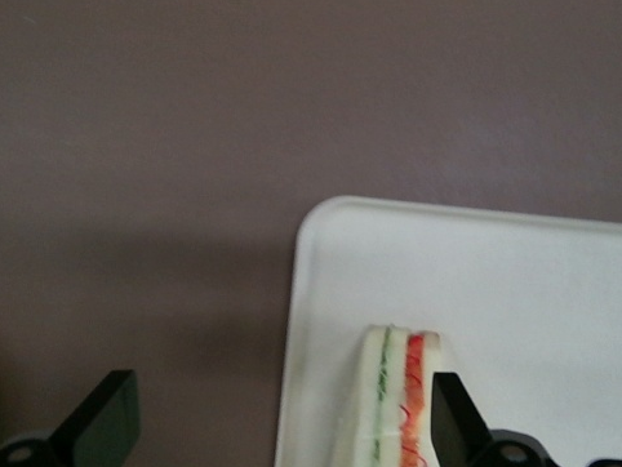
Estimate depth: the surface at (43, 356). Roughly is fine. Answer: 0.37 meters.
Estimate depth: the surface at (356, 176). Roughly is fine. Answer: 0.34 meters.
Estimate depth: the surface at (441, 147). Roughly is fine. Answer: 0.33 meters.
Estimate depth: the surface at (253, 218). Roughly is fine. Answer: 0.35 meters.
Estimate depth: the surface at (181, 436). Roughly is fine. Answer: 0.36 meters.
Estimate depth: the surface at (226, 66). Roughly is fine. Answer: 0.34 meters.
